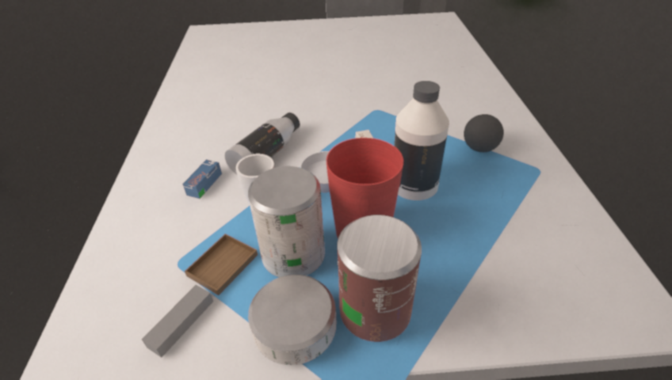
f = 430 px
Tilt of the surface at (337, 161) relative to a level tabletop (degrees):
87
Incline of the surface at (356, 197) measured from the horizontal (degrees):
87
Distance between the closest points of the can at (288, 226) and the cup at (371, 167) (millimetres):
14
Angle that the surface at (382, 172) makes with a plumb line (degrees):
4
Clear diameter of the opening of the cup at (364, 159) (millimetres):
80
